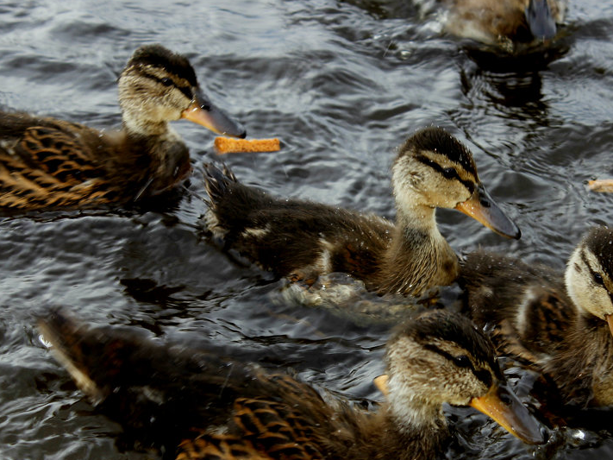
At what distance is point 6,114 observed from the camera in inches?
213

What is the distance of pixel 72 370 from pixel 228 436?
788mm

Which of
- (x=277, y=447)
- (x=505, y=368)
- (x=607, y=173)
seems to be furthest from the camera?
(x=607, y=173)

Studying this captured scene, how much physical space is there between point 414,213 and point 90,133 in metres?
2.02

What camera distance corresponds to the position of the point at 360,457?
352cm

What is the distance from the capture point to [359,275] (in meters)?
4.69

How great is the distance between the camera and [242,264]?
15.9 ft

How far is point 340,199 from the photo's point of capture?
5490mm

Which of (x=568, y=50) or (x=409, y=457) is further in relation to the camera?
(x=568, y=50)

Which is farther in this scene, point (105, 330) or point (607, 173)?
point (607, 173)

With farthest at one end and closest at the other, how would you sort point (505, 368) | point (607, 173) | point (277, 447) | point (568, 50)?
point (568, 50) > point (607, 173) > point (505, 368) > point (277, 447)

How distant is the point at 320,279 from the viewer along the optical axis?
4.62 meters

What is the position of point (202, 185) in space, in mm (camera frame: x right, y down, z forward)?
(-629, -270, 5575)

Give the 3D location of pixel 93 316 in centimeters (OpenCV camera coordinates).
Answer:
(-103, 42, 446)

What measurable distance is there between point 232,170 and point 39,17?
2663 mm

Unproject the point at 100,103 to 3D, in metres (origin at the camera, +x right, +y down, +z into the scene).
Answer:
(-1.40, -0.86, 6.36)

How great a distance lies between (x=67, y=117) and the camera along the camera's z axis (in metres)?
6.16

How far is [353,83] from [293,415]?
348cm

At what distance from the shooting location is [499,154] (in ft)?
18.9

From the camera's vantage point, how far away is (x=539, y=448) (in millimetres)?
3644

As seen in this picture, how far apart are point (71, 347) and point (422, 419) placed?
1.48 meters

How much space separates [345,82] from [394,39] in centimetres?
88

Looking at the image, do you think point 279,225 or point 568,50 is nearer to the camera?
point 279,225
